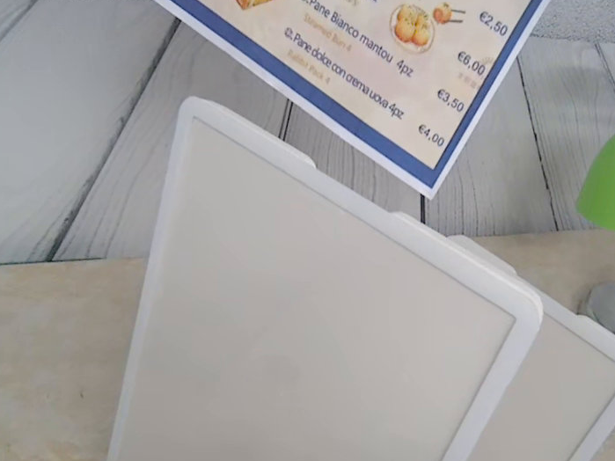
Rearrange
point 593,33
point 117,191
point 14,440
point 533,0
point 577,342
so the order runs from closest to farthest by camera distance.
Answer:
point 533,0, point 577,342, point 14,440, point 117,191, point 593,33

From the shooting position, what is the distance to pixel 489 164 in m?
0.760

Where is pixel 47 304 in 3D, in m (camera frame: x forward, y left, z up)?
(0.569, 0.241, -0.070)

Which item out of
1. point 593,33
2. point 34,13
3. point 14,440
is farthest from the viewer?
point 593,33

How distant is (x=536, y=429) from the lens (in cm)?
39.1

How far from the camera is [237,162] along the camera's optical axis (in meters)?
0.321

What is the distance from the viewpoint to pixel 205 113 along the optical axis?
32.5cm

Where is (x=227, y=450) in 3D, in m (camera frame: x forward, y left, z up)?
(0.350, 0.048, -0.127)

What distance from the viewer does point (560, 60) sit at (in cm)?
72.1

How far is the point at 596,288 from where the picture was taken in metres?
0.722

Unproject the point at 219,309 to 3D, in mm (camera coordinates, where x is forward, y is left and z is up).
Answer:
(340, 49, -45)

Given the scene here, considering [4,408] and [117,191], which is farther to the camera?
[117,191]

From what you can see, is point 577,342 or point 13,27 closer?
point 577,342

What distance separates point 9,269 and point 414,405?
0.466 m

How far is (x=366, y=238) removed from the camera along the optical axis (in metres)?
0.288

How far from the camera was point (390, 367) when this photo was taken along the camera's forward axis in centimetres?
28.9

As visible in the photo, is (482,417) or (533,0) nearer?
(533,0)

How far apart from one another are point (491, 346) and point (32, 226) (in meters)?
0.505

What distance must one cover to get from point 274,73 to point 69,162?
0.371m

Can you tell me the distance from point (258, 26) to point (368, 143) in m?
0.074

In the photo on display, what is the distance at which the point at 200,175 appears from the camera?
1.098 ft

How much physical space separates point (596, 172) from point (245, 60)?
48.0 centimetres

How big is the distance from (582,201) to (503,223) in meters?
0.165
